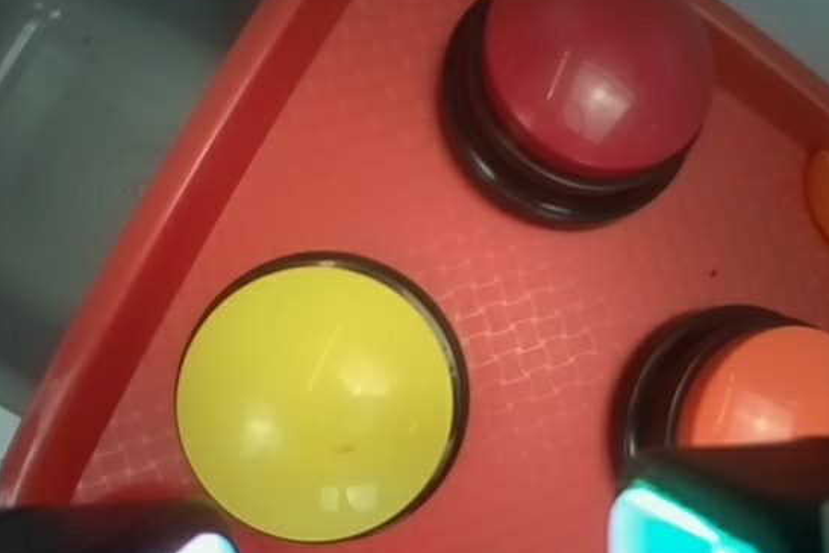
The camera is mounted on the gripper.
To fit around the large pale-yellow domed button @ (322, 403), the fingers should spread 7.6 centimetres.
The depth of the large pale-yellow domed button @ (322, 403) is 12.4 centimetres.
